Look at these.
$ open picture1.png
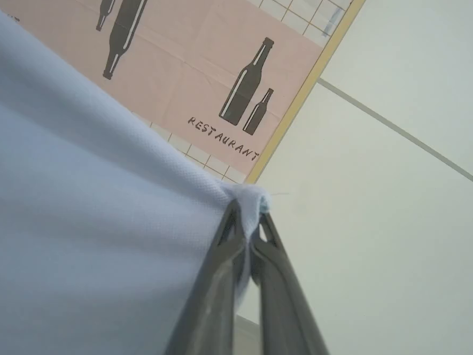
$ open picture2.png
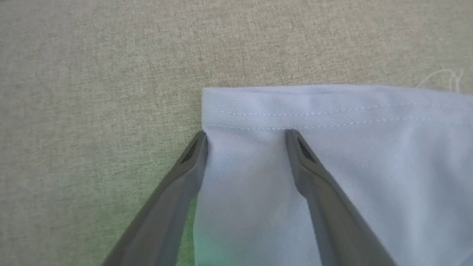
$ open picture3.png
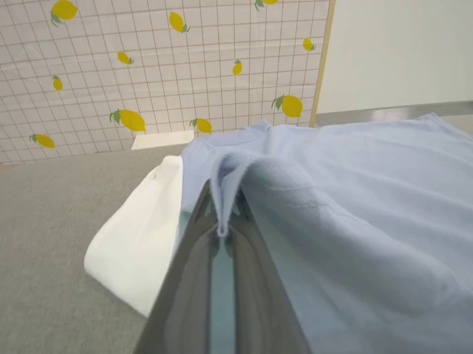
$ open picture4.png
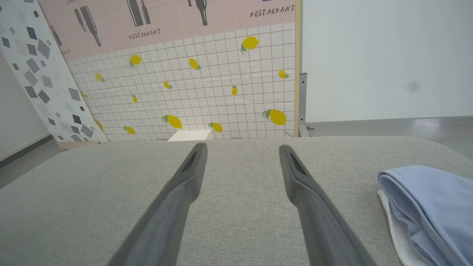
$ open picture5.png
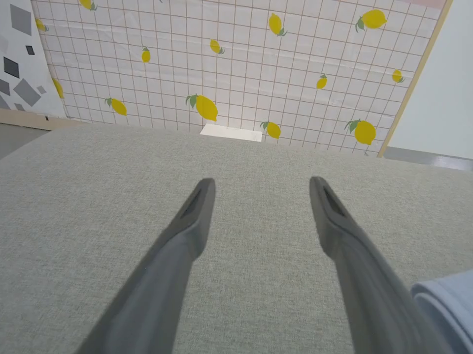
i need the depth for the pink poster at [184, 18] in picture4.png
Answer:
Its depth is about 0.801 m.
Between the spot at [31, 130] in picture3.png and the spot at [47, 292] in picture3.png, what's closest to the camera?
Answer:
The spot at [47, 292] in picture3.png is closer to the camera.
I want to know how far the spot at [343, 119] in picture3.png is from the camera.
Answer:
That's 1.204 m.
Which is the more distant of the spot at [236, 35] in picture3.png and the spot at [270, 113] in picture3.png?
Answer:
My answer is the spot at [270, 113] in picture3.png.
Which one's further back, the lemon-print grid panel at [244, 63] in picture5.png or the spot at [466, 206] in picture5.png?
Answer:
It would be the lemon-print grid panel at [244, 63] in picture5.png.
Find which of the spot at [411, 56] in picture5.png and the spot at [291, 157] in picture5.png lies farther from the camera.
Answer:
The spot at [411, 56] in picture5.png is farther.
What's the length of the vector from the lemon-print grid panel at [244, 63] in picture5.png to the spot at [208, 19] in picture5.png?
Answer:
My estimate is 0.169 m.
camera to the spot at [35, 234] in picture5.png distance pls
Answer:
The depth is 0.220 m.
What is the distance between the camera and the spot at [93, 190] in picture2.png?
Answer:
Estimated at 0.094 m.
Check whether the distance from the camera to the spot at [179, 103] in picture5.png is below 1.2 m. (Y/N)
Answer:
Y.
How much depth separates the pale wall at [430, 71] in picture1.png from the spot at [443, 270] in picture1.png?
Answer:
By about 0.174 m.
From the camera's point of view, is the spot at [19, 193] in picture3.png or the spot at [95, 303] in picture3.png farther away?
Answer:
The spot at [19, 193] in picture3.png, I'd say.
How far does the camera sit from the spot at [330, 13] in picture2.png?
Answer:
0.102 m from the camera.
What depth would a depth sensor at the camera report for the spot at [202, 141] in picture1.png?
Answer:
The spot at [202, 141] in picture1.png sits about 0.610 m away.
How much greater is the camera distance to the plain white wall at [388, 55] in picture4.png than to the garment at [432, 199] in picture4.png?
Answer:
About 0.646 m further away.
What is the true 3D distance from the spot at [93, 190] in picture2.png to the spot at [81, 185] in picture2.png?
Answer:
That's roughly 0.006 m.
